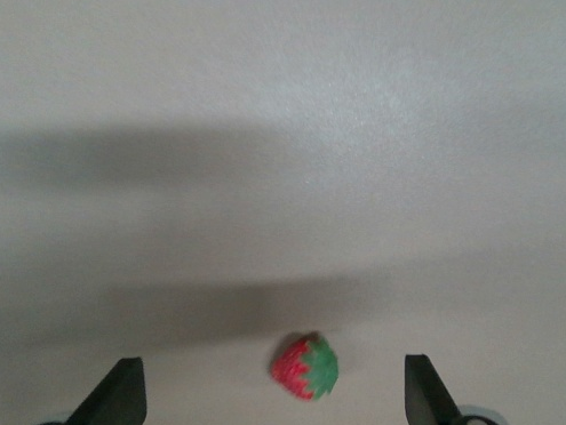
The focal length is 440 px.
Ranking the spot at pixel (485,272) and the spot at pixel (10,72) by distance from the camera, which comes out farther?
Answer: spot at pixel (485,272)
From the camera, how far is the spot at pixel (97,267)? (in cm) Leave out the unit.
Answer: 22.9
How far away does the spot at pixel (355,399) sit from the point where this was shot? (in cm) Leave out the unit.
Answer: 25.5
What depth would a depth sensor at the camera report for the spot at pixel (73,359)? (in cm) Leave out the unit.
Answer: 23.7
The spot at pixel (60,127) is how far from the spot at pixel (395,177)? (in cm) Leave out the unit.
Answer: 16.8
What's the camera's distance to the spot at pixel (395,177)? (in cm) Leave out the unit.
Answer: 23.3
